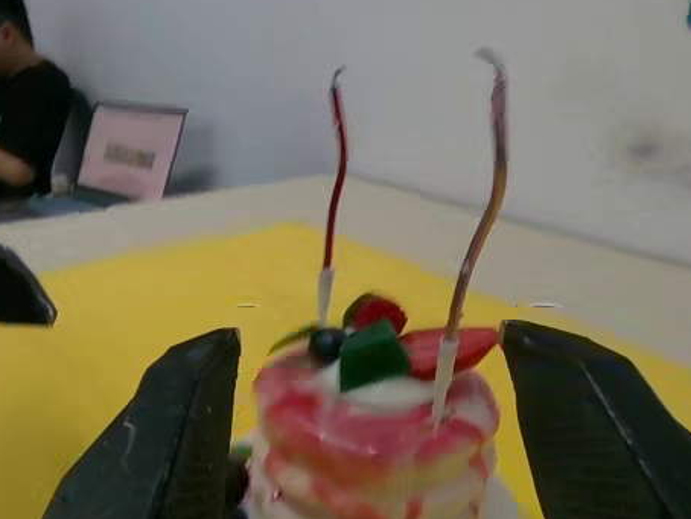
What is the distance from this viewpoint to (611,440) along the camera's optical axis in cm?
6.8

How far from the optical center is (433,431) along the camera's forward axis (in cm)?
17.4

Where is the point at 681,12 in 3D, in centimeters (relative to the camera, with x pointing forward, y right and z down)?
(59.4, 33.1, -24.3)

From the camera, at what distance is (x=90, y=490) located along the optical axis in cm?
6.1

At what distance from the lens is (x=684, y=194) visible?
621mm

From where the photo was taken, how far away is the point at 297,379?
19.2cm

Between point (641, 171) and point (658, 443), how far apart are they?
25.83 inches

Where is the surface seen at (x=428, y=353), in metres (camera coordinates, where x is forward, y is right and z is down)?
(0.185, 0.026, 0.030)

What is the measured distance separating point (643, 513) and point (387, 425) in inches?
4.49

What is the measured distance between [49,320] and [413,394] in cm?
12.8

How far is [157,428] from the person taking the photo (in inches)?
2.65

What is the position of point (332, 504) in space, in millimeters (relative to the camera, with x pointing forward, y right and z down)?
(174, -4, 73)

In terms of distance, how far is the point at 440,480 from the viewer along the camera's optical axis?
0.175m

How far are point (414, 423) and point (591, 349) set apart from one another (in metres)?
0.098

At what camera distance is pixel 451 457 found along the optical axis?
0.174m

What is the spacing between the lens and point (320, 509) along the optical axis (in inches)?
6.95
